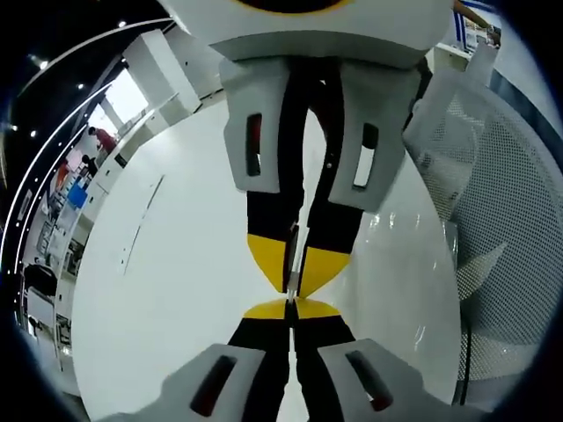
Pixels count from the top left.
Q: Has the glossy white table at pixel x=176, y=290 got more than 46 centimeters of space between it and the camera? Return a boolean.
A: False
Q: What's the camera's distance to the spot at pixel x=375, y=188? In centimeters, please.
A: 7.1 centimeters
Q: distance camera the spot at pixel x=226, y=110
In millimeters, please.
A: 575 millimeters
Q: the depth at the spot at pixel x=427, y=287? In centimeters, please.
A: 14.3 centimeters
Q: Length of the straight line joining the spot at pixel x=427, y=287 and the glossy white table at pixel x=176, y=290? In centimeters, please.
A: 33.1 centimeters
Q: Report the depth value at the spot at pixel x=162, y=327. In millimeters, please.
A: 196 millimeters
